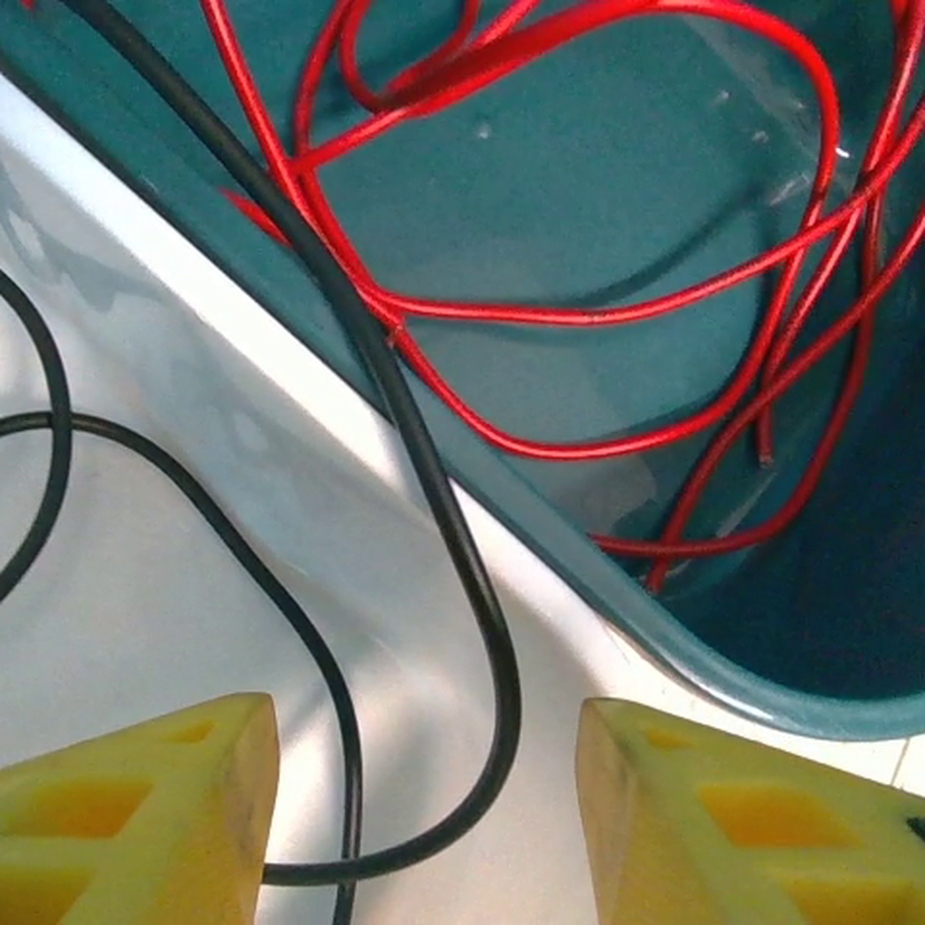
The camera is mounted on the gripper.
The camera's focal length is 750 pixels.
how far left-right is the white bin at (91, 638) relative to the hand left by 61 mm
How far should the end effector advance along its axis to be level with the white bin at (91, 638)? 37 mm
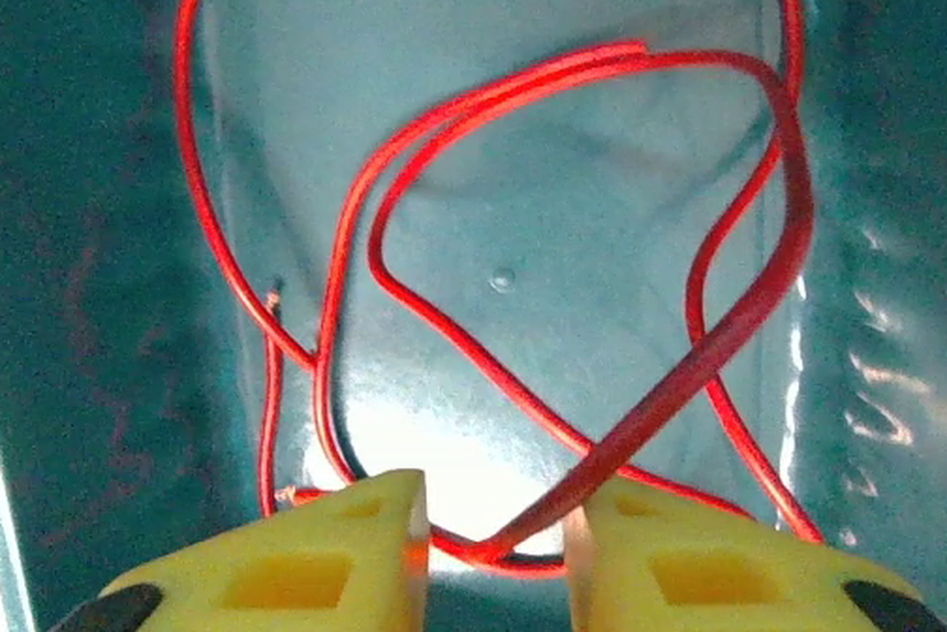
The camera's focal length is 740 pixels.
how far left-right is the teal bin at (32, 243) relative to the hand left by 79 mm
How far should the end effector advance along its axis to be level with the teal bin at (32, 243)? 43 mm
